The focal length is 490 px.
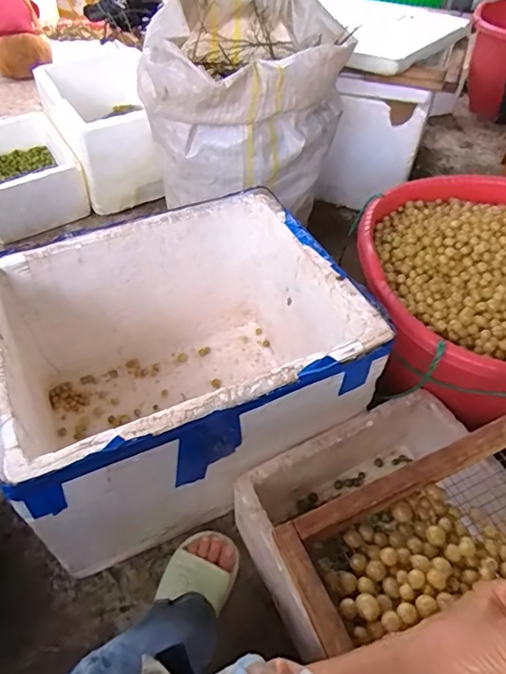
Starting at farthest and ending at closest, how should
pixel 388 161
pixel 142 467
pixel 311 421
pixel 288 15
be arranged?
1. pixel 388 161
2. pixel 288 15
3. pixel 311 421
4. pixel 142 467

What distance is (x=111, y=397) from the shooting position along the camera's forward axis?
934 mm

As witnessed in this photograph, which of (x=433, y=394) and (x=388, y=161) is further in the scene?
(x=388, y=161)

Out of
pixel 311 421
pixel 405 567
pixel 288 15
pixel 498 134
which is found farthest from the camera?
pixel 498 134

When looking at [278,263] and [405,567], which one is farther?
[278,263]

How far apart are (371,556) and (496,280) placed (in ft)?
1.641

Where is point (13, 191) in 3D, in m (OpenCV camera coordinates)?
(-0.585, -0.356, 1.136)

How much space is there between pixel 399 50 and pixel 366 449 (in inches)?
38.52

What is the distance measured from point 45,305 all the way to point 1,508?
34.9cm

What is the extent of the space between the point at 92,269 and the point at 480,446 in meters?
0.592

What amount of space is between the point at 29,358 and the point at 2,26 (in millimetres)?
1765

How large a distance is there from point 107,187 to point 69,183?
97mm

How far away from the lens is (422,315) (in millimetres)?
786

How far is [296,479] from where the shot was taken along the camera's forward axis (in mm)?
751

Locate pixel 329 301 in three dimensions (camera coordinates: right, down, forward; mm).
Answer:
(111, -55, 743)

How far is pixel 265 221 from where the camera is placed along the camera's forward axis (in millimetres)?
841

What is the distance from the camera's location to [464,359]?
0.695 m

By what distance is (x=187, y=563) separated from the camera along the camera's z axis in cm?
74.8

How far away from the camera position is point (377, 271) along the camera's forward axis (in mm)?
791

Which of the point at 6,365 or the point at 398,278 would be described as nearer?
the point at 6,365

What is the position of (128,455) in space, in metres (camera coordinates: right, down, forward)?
(-0.138, 0.128, 0.554)

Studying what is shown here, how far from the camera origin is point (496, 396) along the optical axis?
77.2 cm

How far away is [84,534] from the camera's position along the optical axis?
2.146 ft
